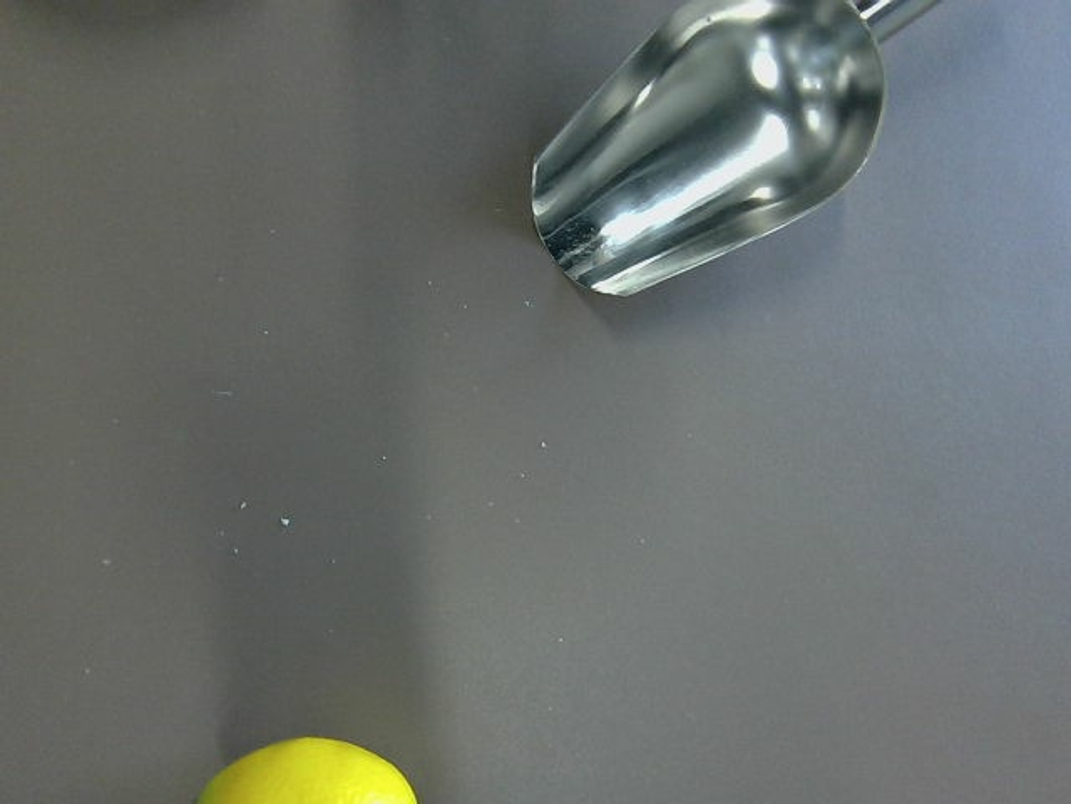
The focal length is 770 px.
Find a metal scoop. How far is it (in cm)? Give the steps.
Location: (710, 144)
Opposite edges: (650, 36), (819, 205)
Size in pixels = √((819 - 650)² + (205 - 36)²) = 239 px
Physical size ≈ 9.7 cm
Depth = focal length · physical size / size in pixels = 770 · 9.7 / 239 = 31.3 cm
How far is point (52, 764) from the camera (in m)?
0.340
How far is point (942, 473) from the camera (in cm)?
34.9
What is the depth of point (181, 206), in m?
0.340
